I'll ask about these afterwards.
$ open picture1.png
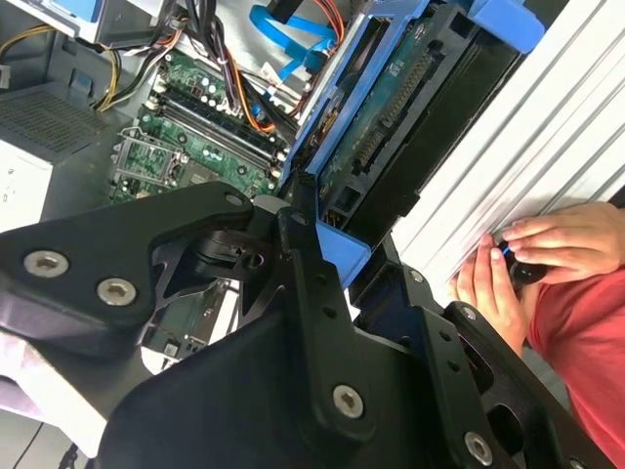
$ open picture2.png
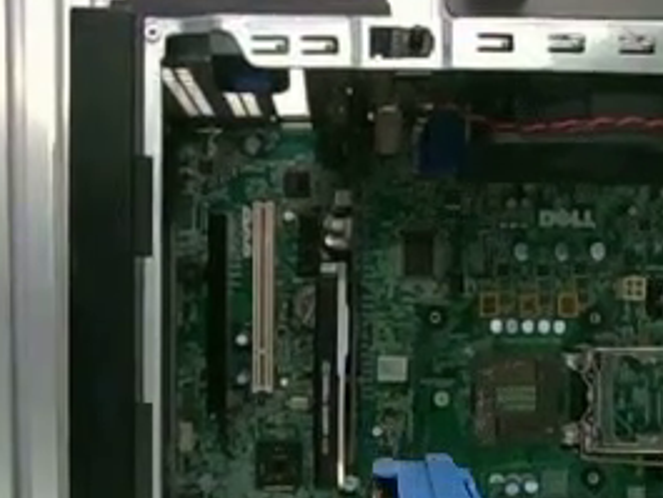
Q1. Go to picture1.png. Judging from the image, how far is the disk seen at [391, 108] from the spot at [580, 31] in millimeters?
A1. 409

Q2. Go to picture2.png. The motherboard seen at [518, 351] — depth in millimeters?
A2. 457

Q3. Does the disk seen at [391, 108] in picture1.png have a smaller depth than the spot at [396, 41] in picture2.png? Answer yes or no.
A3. Yes.

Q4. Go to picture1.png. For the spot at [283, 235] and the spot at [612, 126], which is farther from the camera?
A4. spot at [612, 126]

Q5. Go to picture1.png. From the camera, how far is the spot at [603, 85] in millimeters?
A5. 413

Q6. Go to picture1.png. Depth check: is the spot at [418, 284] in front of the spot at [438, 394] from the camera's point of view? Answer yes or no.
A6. No.

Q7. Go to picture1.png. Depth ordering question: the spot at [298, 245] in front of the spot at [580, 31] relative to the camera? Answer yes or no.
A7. Yes.

